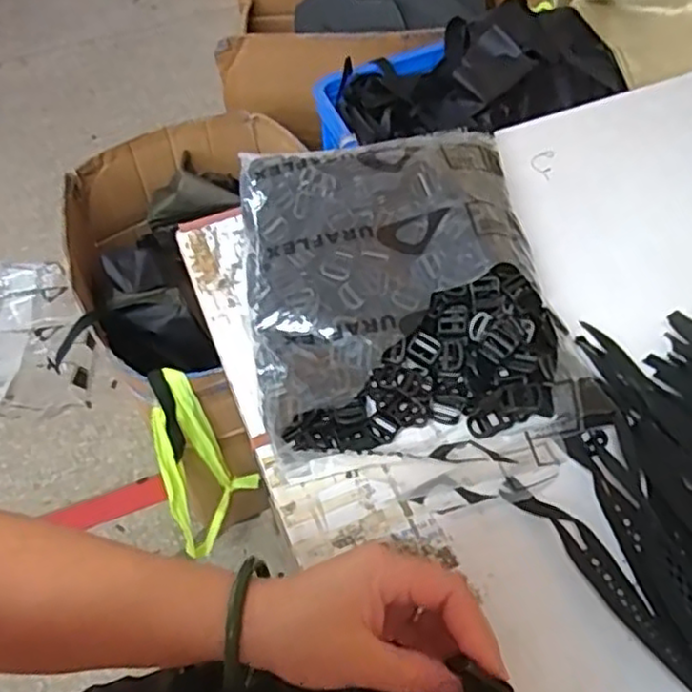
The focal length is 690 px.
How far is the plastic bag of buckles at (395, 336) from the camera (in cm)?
60.7
